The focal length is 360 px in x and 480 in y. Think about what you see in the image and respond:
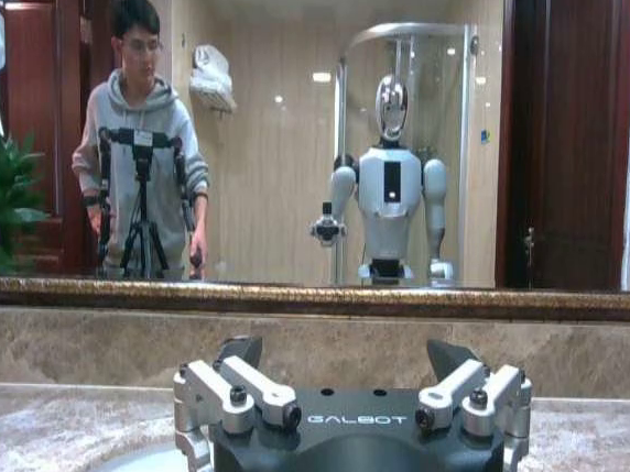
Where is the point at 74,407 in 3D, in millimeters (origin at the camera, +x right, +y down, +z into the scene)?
(-221, 118, 336)

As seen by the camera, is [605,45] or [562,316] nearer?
[562,316]

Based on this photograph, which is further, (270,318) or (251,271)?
(251,271)

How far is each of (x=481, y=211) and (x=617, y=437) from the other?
2.152ft

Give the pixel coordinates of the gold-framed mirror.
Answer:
(323,297)

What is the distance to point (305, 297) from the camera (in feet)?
1.218

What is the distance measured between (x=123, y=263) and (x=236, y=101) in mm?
937

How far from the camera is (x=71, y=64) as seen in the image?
3.423 ft

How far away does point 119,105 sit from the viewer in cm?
72.6

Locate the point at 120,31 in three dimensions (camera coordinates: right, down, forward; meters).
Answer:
(-0.368, -0.291, 0.684)

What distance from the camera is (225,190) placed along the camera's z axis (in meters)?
1.214

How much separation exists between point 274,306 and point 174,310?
0.338 ft

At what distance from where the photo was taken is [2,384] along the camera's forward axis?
0.366m

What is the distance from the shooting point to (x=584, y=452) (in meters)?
0.289

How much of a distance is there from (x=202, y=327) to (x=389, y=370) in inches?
7.69

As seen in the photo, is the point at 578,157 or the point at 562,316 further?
the point at 578,157

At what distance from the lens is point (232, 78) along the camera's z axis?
58.74 inches

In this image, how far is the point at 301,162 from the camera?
122.3 centimetres
